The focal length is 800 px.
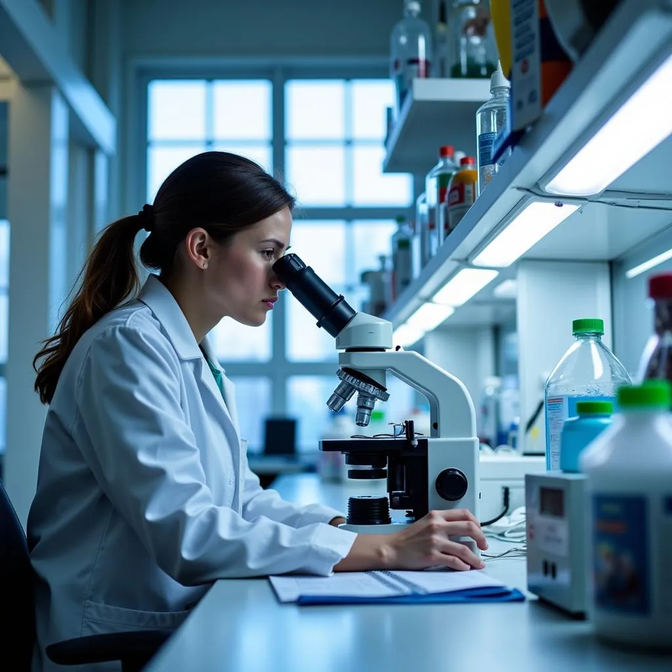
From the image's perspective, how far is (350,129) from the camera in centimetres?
586

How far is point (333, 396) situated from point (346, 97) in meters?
4.88

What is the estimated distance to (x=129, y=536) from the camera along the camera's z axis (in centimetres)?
119

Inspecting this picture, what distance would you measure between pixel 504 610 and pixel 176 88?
18.3ft

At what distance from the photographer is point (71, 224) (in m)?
4.64

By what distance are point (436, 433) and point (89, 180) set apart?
4110mm

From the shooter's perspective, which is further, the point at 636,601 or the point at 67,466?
the point at 67,466

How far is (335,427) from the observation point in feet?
12.6

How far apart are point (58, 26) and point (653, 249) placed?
10.7 feet

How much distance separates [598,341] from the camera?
1.37 metres

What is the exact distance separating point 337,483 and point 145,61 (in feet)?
12.1

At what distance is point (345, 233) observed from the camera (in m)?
5.79

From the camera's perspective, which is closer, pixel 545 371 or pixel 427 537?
pixel 427 537

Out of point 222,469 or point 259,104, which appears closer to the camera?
point 222,469

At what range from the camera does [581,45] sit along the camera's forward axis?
2.65 ft

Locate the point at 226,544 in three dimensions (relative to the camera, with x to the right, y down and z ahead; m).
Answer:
(-0.14, 0.27, 1.04)

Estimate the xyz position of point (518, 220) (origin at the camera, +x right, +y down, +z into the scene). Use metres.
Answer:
(0.30, -0.19, 1.29)

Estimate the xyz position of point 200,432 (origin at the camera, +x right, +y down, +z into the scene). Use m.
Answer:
(-0.22, 0.16, 1.29)

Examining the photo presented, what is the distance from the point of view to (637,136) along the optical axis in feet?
2.94

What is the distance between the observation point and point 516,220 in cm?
129

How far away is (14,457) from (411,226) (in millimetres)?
2116

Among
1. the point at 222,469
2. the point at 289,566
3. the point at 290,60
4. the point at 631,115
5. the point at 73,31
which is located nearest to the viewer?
the point at 631,115

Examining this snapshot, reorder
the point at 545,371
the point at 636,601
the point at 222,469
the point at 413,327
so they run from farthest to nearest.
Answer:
the point at 413,327 > the point at 545,371 > the point at 222,469 > the point at 636,601
